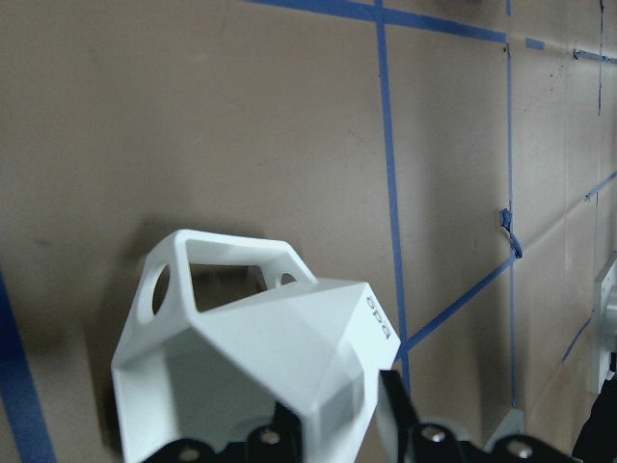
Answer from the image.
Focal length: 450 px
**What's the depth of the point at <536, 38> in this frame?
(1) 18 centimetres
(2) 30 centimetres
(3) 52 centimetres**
3

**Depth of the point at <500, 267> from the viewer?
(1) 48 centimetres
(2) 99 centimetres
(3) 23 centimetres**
1

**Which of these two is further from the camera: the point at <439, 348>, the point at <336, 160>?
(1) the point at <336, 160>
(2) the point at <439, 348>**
2

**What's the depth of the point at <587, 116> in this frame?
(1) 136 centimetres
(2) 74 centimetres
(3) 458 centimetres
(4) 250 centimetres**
2

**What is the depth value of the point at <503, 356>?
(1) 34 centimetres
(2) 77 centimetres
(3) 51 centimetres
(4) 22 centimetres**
3

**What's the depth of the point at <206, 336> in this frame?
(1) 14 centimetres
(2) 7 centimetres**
1

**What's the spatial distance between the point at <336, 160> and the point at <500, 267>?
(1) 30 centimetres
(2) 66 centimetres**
1

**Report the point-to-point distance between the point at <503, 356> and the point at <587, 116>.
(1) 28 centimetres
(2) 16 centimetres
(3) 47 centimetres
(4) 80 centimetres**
3

